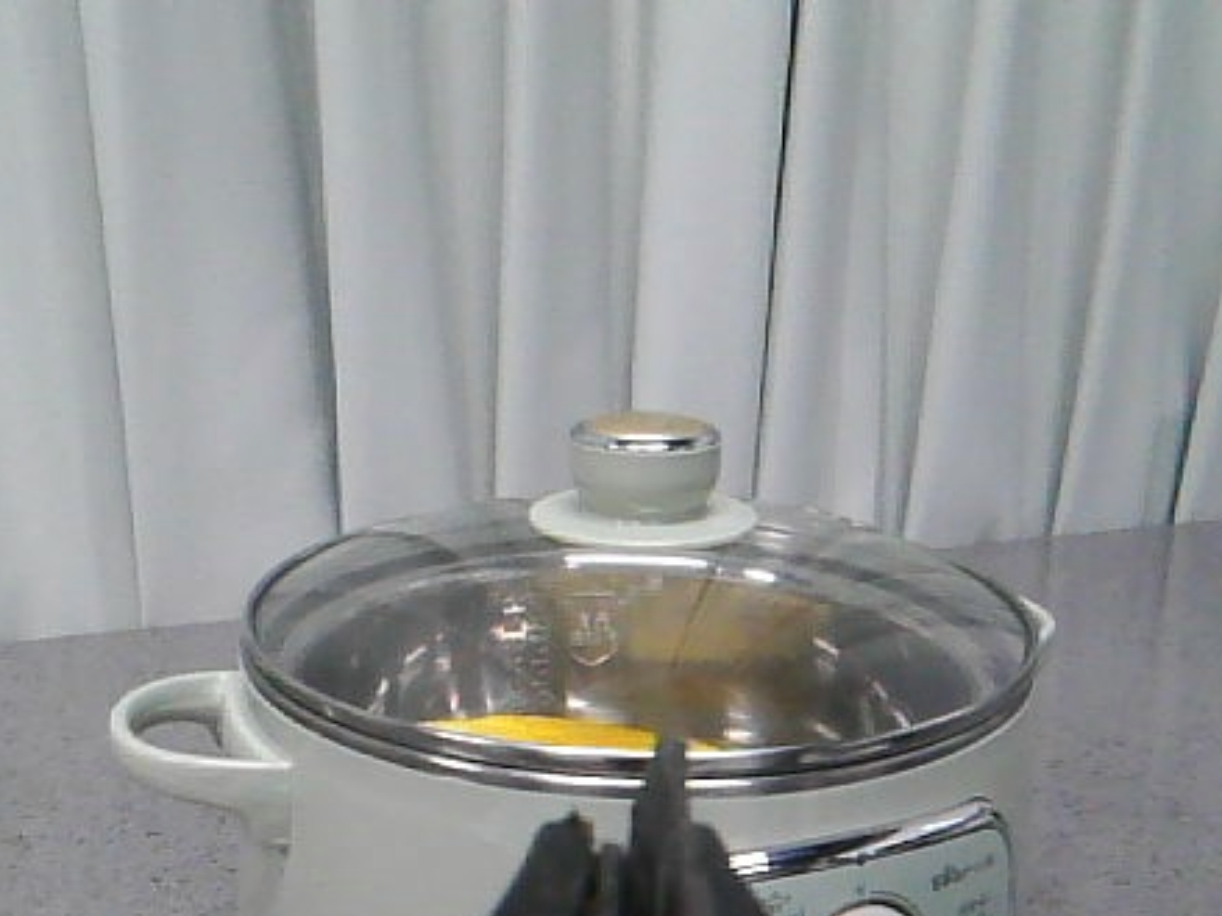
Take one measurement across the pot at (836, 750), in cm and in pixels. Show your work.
Physical size ~ 24.2 cm
Edge pixels: (115, 747), (1025, 755)
Apparent size = sqrt((1025 - 115)**2 + (755 - 747)**2) = 910 px
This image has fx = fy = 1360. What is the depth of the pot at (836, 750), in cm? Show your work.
Depth = focal length * physical size / apparent size = 1360 * 24.2 / 910 = 36.2 cm
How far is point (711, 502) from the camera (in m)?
0.419
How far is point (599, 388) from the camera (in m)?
0.883
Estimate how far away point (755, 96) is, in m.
0.841
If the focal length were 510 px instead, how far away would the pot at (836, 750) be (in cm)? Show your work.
Depth = focal length * physical size / apparent size = 510 * 24.2 / 910 = 13.6 cm
